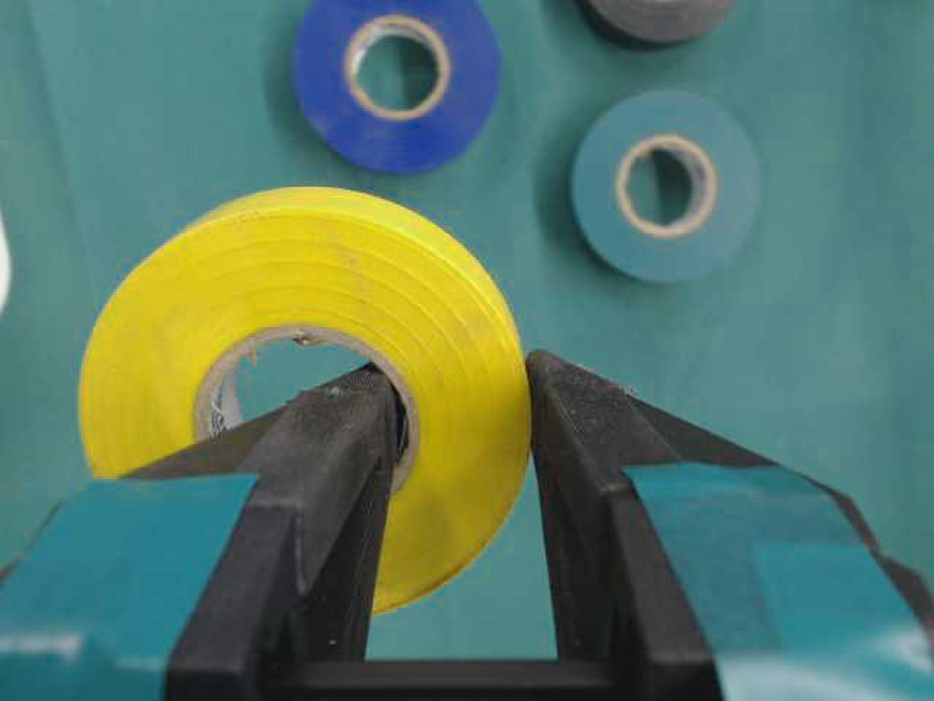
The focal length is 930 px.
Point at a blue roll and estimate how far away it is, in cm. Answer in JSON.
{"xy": [416, 139], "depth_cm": 34.1}
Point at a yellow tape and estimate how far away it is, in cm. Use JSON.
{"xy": [342, 263], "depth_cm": 13.7}
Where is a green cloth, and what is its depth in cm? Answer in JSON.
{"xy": [148, 113], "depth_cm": 34.9}
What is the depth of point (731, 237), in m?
0.351
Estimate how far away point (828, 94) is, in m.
0.366
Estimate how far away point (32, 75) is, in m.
0.345
